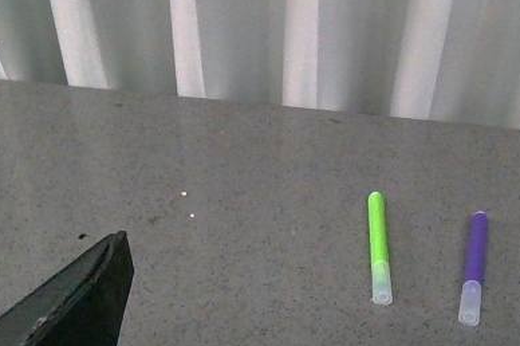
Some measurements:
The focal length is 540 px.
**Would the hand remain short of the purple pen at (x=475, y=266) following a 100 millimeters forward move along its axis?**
yes

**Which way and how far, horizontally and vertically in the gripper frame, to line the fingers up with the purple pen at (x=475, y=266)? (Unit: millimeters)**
It's 148 millimeters right and 250 millimeters down.

